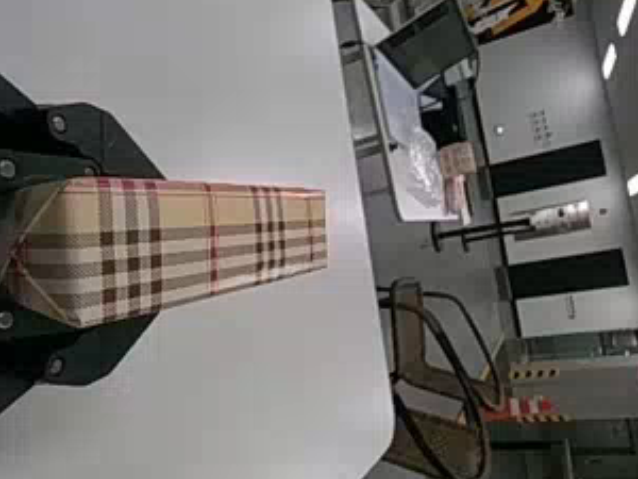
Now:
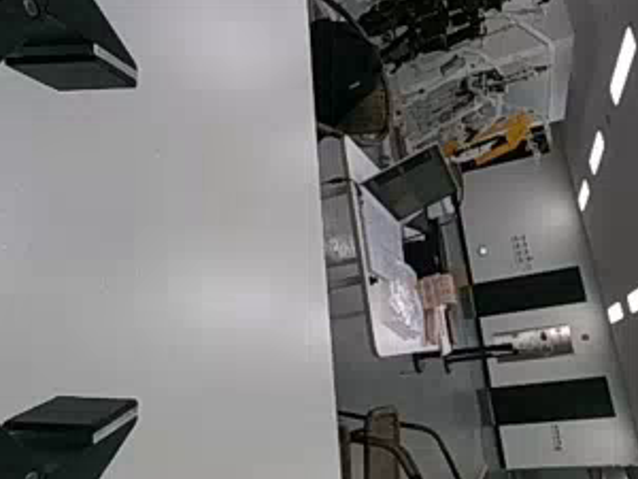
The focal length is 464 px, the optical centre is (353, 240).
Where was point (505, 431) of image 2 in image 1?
[521, 304]
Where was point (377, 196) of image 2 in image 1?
[392, 60]
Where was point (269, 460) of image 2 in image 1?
[314, 283]
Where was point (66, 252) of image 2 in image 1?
[108, 65]
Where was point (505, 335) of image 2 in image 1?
[522, 213]
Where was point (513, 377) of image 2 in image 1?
[530, 254]
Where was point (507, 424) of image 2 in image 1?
[523, 298]
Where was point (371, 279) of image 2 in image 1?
[390, 147]
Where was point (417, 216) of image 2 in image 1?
[434, 82]
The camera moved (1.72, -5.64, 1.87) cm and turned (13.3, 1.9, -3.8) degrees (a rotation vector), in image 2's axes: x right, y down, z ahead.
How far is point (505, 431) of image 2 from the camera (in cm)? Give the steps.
In image 1: (521, 304)
Lens distortion: small
Without the rotation = (521, 304) rotated by (-13.3, -1.9, 3.8) degrees = (505, 429)
Parallax in y = 429 - 431 = -2 px, too small to triangulate
Depth ≈ 885.5 cm
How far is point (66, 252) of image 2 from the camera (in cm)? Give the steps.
In image 1: (108, 65)
Lens distortion: small
Without the rotation = (108, 65) rotated by (-13.3, -1.9, 3.8) degrees = (112, 163)
Parallax in y = 163 - 252 = -89 px
Pixels from centre = 163 - 240 = -77 px
Depth = (focal length × move down - pixels from centre × move ahead) / parallax = (464 × (-5.64) - (-77) × 1.87) / (-89) = (-2616.96 - (-143.99)) / (-89) = -2472.97 / (-89) = 27.8 cm
